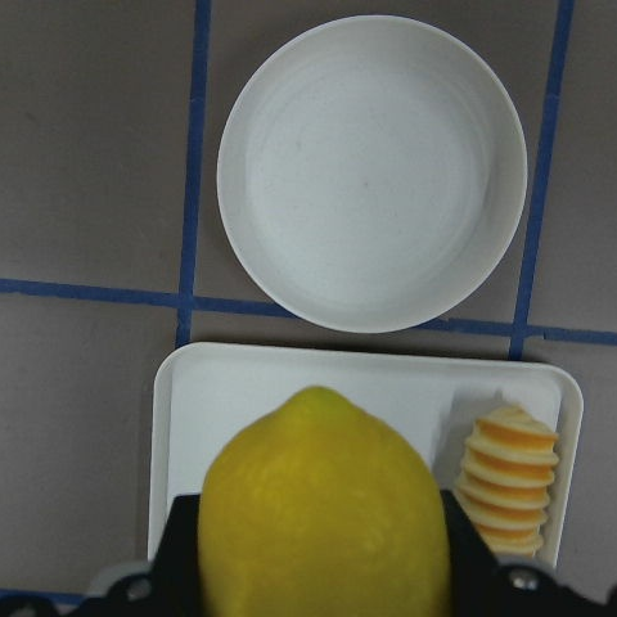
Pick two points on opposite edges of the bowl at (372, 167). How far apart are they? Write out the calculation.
Real size ≈ 19.7 cm
Edges: (217, 174), (526, 174)
Apparent size = 526 − 217 = 309 px
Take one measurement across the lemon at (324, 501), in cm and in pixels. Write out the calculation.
Real size ≈ 5.4 cm
Edges: (201, 501), (441, 501)
Apparent size = 441 − 201 = 240 px
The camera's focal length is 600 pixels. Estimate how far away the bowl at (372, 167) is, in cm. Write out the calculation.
Depth = focal length × real size / apparent size = 600 × 19.7 / 309 = 38.3 cm
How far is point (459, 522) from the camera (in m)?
0.135
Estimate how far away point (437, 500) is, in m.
0.134
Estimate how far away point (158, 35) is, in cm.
38.7
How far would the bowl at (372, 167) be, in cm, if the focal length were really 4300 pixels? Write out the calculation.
Depth = focal length × real size / apparent size = 4300 × 19.7 / 309 = 274.1 cm
